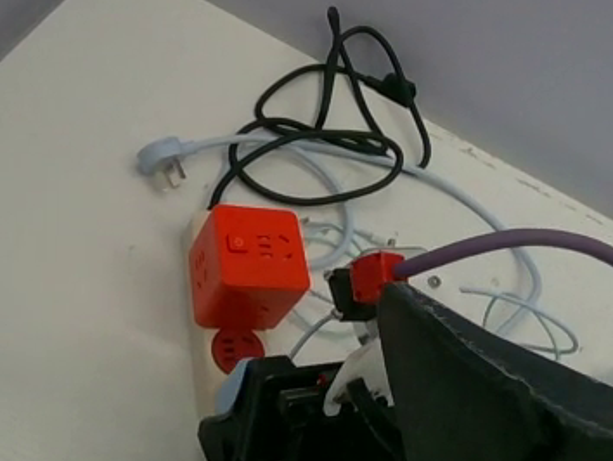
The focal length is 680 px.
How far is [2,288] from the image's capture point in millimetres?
427

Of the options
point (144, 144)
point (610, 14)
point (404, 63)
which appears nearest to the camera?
point (144, 144)

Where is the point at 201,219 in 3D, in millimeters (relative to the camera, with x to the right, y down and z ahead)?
(-81, -9, 517)

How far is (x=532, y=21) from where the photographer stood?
64.3cm

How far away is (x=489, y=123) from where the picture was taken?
28.93 inches

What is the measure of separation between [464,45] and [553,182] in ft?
0.597

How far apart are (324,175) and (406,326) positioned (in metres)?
0.470

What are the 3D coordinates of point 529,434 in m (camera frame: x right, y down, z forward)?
(0.027, 0.025, 0.088)

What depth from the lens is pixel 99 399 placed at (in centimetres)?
41.7

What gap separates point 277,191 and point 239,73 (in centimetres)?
13.8

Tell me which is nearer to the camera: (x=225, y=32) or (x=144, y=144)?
(x=144, y=144)

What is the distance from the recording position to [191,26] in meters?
0.644

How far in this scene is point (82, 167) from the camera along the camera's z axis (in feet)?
1.655

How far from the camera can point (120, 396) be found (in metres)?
0.424

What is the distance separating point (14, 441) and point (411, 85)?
50.7 centimetres

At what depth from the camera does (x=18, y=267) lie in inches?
17.28

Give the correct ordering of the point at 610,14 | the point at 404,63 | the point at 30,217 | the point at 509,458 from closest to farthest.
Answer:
the point at 509,458, the point at 30,217, the point at 610,14, the point at 404,63

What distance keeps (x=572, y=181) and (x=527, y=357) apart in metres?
0.692

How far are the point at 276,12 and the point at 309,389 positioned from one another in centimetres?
49.0

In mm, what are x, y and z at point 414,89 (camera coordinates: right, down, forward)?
(112, -149, 718)

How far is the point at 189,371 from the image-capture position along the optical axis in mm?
452

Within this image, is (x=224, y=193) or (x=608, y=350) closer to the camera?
(x=224, y=193)

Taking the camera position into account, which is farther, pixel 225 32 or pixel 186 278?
pixel 225 32
